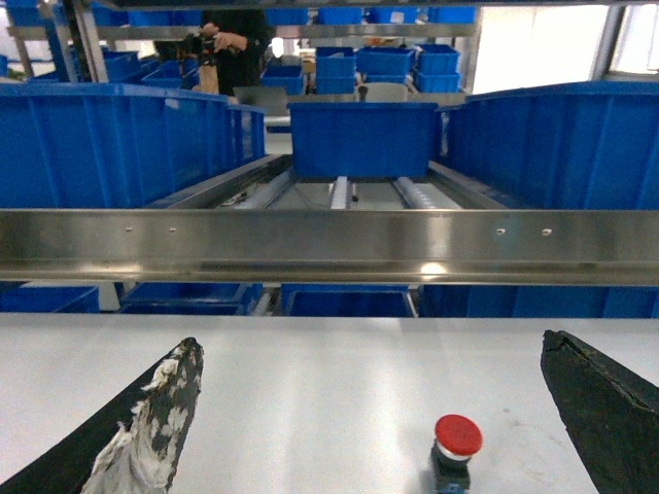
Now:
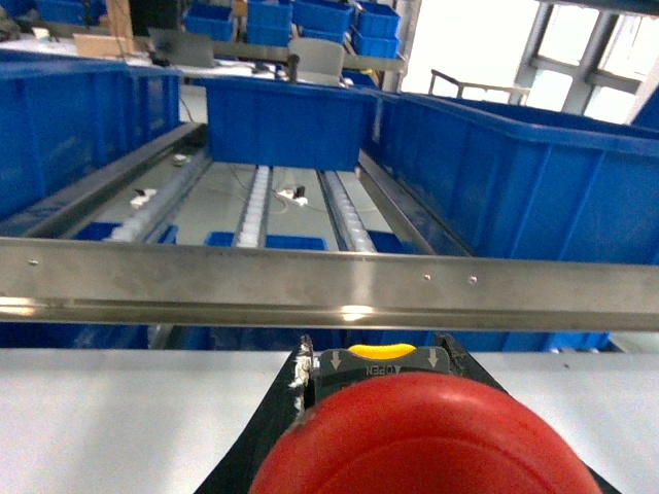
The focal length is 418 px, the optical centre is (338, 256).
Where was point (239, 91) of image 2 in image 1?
[319, 111]
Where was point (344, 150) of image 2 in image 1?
[415, 156]
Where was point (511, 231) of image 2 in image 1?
[581, 185]
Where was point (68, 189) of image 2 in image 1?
[189, 189]
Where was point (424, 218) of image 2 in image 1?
[497, 192]
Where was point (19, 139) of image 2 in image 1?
[159, 144]
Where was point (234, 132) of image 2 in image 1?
[315, 148]
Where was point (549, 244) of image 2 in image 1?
[623, 196]
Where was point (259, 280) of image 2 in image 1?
[350, 238]
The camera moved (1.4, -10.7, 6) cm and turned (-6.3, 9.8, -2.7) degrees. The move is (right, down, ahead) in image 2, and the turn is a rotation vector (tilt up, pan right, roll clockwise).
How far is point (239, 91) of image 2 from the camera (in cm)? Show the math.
Match in image 1: (319, 111)
Lens distortion: small
Without the rotation = (319, 111) rotated by (6.3, -9.8, 2.7) degrees = (252, 51)
Disparity in y = 51 - 91 = -40 px
Pixels from centre = 51 - 256 = -205 px
Depth = (focal length * move down - pixels from centre * move ahead) / disparity = (418 * (-10.7) - (-205) * 6) / (-40) = (-4472.6 - (-1230)) / (-40) = -3242.6 / (-40) = 81.1 cm
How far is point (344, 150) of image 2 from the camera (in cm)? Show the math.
Match in image 1: (415, 156)
Lens distortion: small
Without the rotation = (415, 156) rotated by (6.3, -9.8, 2.7) degrees = (350, 110)
Disparity in y = 110 - 150 = -40 px
Pixels from centre = 110 - 256 = -146 px
Depth = (focal length * move down - pixels from centre * move ahead) / disparity = (418 * (-10.7) - (-146) * 6) / (-40) = (-4472.6 - (-876)) / (-40) = -3596.6 / (-40) = 89.9 cm
